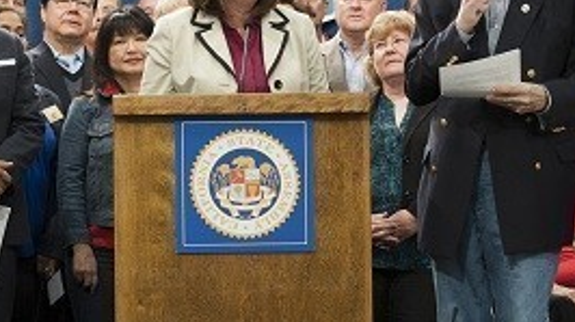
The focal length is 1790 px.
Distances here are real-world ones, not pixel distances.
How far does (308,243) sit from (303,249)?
19 mm

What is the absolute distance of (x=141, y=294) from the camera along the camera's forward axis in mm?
4276

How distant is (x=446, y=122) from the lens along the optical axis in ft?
15.4

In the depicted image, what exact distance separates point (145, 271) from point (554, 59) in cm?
126

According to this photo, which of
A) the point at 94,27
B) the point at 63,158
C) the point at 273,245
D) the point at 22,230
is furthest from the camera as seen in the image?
the point at 94,27

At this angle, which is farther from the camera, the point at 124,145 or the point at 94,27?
the point at 94,27

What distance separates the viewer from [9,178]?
528cm

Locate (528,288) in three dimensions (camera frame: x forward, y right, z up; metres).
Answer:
(4.58, 0.61, -0.33)

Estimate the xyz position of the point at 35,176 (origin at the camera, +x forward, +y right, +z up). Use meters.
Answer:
(6.51, -0.92, -0.06)

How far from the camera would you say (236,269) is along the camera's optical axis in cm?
428

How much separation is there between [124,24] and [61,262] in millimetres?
940

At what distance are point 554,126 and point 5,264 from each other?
1748mm

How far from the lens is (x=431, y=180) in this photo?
4.72m

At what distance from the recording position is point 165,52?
4.82 meters

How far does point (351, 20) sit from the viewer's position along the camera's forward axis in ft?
23.7

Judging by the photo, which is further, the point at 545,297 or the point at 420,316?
the point at 420,316

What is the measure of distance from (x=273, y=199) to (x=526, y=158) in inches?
29.1

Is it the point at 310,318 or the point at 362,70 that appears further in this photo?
the point at 362,70

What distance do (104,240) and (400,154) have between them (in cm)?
111

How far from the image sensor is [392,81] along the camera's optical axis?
660 cm

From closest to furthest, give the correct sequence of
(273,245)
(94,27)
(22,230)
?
(273,245)
(22,230)
(94,27)

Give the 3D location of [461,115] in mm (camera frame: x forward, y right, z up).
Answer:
(4677, 454, 119)

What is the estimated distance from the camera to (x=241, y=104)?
4.28 metres
